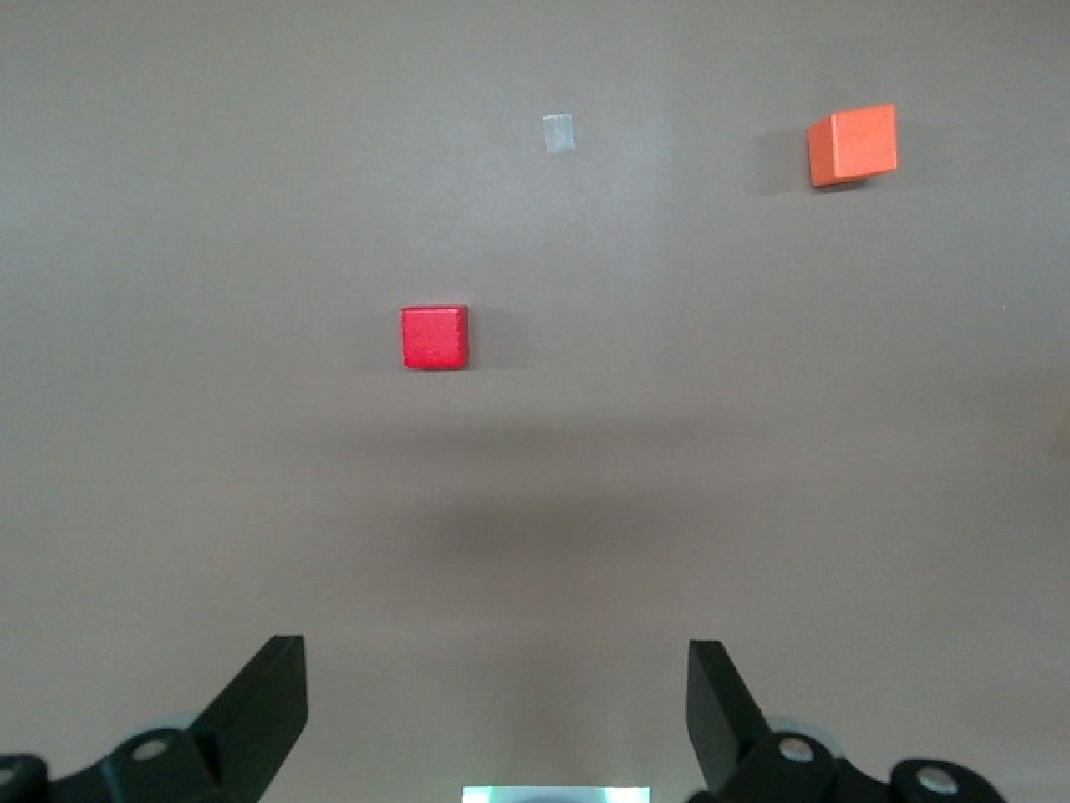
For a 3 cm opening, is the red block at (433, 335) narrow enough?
nope

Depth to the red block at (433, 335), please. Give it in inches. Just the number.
20.9

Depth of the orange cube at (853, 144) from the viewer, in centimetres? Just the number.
50.2

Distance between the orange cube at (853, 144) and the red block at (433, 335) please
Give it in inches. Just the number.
14.3

